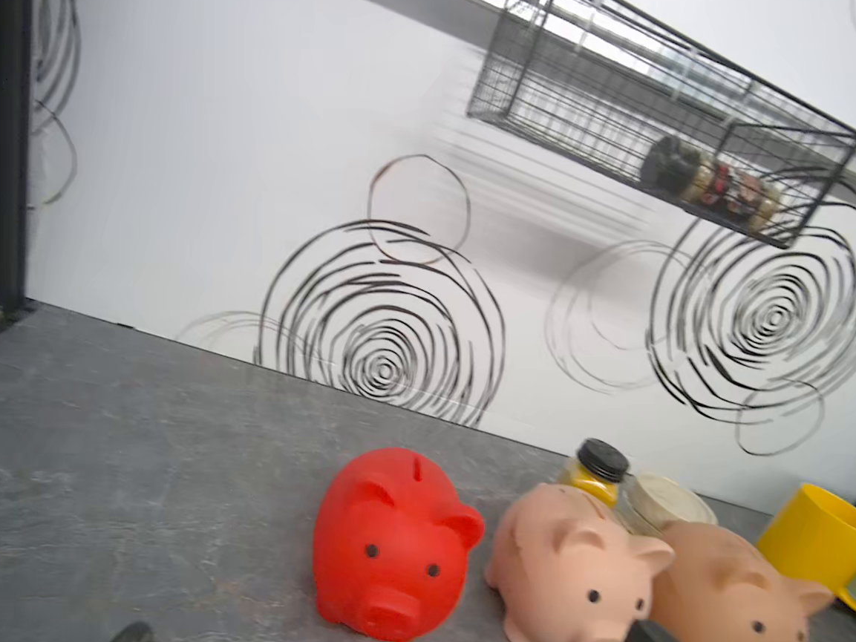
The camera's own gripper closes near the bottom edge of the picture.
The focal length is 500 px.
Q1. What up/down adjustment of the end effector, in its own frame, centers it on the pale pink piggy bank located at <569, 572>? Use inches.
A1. down: 7.0in

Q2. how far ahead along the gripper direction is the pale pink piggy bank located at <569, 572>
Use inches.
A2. 6.7in

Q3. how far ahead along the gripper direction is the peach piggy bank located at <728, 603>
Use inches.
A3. 7.1in

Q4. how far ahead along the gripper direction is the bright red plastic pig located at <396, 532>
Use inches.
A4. 6.0in

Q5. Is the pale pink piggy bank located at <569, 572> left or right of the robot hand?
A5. right

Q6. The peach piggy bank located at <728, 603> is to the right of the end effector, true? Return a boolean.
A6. true

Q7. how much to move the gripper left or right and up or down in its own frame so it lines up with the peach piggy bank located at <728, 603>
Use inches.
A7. right: 9.5in; down: 8.6in

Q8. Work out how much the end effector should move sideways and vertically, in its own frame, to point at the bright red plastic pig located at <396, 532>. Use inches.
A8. right: 0.2in; down: 5.0in

